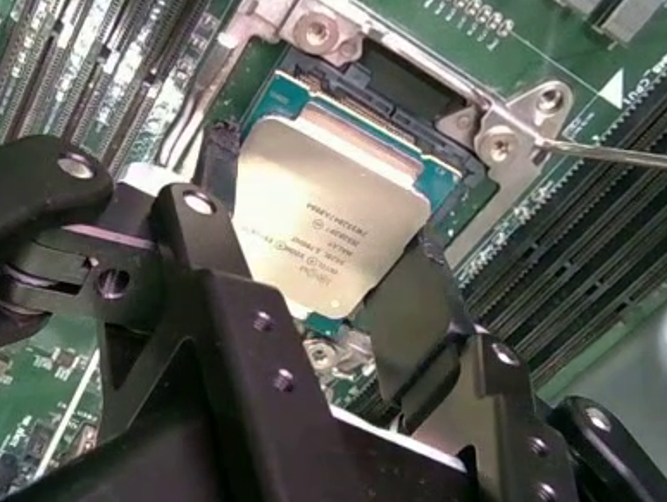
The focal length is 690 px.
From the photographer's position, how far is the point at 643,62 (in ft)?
0.484

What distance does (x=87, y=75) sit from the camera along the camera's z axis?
0.139 meters

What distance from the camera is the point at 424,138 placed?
0.150 metres

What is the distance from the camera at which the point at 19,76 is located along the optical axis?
5.40 inches

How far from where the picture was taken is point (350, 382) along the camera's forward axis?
0.630ft

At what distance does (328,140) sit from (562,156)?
0.183 ft

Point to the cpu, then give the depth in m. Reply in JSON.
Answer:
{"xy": [333, 233], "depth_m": 0.150}

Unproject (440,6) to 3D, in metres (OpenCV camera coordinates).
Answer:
(0.021, -0.049, 0.139)

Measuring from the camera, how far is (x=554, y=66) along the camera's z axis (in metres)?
0.147

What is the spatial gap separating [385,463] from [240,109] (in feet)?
0.286

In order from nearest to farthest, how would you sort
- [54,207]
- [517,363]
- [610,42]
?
[54,207]
[517,363]
[610,42]

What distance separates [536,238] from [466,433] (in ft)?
0.241

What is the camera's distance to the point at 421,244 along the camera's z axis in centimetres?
15.0

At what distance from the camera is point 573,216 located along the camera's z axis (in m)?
0.164

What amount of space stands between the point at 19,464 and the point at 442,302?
15.4cm

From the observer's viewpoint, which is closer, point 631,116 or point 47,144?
point 47,144

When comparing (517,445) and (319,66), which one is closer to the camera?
(517,445)

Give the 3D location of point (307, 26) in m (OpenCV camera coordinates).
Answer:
(-0.005, -0.043, 0.132)
